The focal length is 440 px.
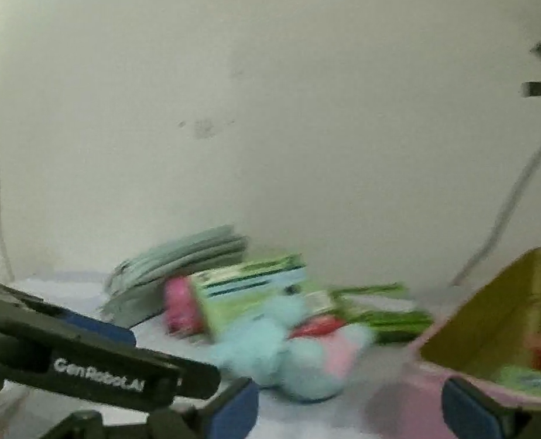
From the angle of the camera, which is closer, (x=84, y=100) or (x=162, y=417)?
(x=162, y=417)

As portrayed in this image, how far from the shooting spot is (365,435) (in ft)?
0.76

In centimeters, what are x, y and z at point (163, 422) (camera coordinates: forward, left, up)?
(8.5, 2.5, -4.2)

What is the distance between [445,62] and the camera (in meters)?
0.46

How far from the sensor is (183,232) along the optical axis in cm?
62.6

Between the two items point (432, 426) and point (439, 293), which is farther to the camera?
point (439, 293)

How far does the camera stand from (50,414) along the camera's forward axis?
28.4 centimetres

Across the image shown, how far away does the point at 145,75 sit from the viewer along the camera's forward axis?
60.5 centimetres

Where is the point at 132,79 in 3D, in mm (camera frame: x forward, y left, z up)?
(615, 212, 213)

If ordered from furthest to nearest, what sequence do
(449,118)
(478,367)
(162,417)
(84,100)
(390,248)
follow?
(84,100) > (390,248) > (449,118) > (478,367) > (162,417)

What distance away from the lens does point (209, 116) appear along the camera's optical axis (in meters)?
0.58

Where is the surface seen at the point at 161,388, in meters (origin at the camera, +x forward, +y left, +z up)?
(0.150, 0.042, -0.060)

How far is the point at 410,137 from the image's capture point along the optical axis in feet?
1.62

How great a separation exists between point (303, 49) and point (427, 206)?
0.25m

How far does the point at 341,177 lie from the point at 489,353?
0.29 meters

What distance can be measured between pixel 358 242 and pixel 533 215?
0.720 ft

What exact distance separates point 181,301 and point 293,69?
1.007ft

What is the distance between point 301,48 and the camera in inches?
20.51

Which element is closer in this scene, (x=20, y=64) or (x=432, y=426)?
(x=432, y=426)

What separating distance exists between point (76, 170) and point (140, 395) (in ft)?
2.04

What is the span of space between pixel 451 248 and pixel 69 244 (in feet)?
2.02

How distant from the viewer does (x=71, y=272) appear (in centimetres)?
71.0

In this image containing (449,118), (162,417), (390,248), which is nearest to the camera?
(162,417)
